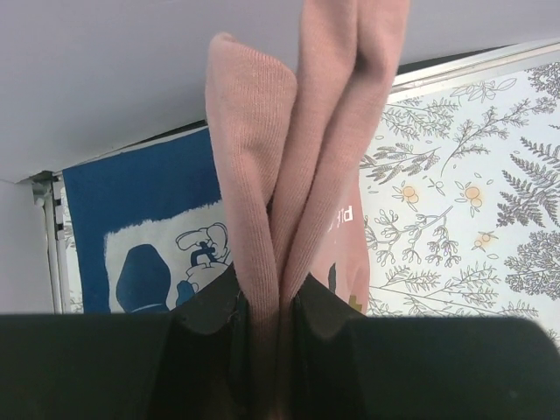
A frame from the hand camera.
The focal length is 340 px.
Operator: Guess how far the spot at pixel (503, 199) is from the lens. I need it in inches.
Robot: Somewhere near 12.4 inches.
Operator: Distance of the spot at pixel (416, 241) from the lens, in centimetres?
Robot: Maybe 32.0 centimetres.
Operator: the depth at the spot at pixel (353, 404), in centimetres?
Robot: Approximately 3.6 centimetres.
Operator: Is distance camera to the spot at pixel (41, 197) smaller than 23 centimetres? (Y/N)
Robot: N
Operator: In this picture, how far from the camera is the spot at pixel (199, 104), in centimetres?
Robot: The depth is 33.1 centimetres.
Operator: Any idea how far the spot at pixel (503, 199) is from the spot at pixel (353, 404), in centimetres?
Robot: 34.9 centimetres or so.
